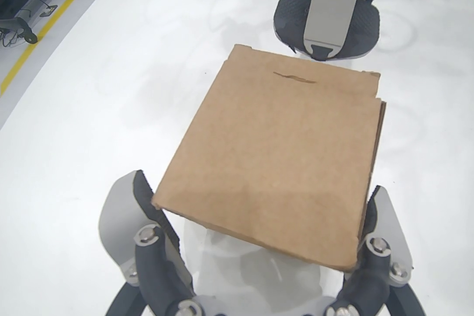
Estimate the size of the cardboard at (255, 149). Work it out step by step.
Physical size ~ 8.2 cm
Endpoints: (185, 135), (371, 174)
Size in pixels = sqrt((371 - 185)**2 + (174 - 135)**2) = 190 px
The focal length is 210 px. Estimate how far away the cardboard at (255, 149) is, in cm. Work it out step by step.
Distance = focal length * physical size / size in pixels = 210 * 8.2 / 190 = 9.1 cm
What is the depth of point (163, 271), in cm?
6.8
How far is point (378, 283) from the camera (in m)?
0.07
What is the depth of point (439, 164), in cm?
17.1
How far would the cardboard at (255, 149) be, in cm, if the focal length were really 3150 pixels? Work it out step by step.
Distance = focal length * physical size / size in pixels = 3150 * 8.2 / 190 = 135.9 cm
